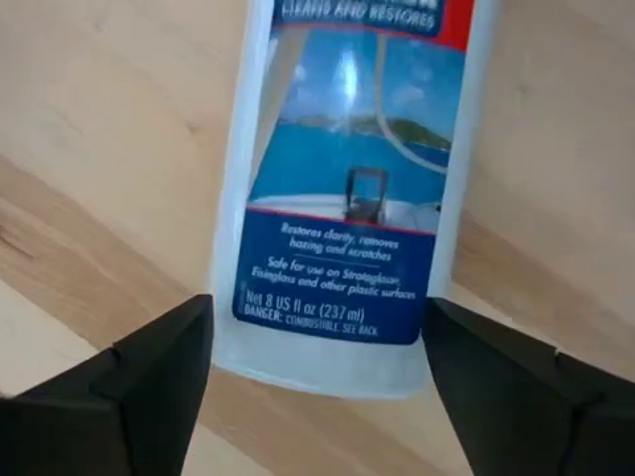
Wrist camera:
Q: Range to the surface at <49, 66>? I need it in inches.
A: Its depth is about 5.4 inches.
Q: Verify: the surface at <50, 191> has smaller depth from the camera than the white blue-labelled bottle @ <352, 198>. True or false?
A: False
Q: Please verify whether the lens is less than 9 inches from the surface at <367, 339>. True or false?
A: True
Q: How far off is the surface at <91, 369> from whoever took this picture? I need it in inches.
A: It's roughly 2.5 inches from the lens.
Q: How far does the surface at <455, 452> lie from the point of view of this shot? I need it in inches.
A: Approximately 5.6 inches.
